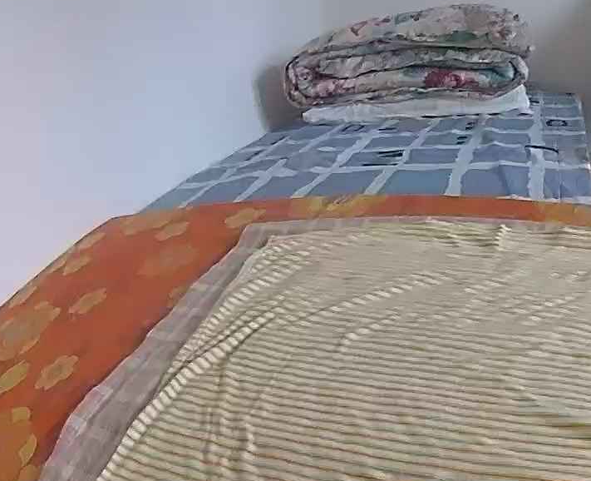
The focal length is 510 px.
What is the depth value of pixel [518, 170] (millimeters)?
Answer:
about 897 millimeters
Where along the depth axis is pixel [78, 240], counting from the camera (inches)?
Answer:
about 42.2 inches
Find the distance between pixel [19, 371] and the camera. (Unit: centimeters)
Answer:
about 62.0 centimeters
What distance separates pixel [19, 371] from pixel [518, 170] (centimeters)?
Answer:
about 89.8 centimeters
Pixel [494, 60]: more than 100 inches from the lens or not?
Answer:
no
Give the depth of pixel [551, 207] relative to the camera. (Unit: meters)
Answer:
about 0.691 meters
